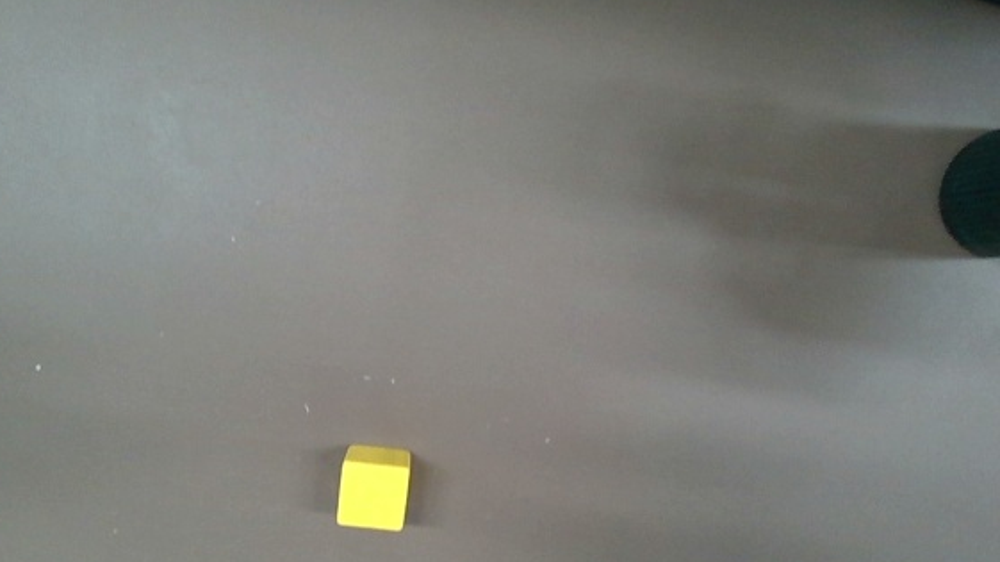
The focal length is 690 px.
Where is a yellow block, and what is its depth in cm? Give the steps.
Location: (377, 471)
Edges: (370, 527), (378, 448)
Size in pixels = √((378 - 370)² + (527 - 448)²) = 79 px
Physical size ≈ 5.8 cm
Distance from the camera = focal length · physical size / size in pixels = 690 · 5.8 / 79 = 50.7 cm
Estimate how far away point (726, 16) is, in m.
0.50
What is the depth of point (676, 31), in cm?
50.6
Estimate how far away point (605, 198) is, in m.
0.52
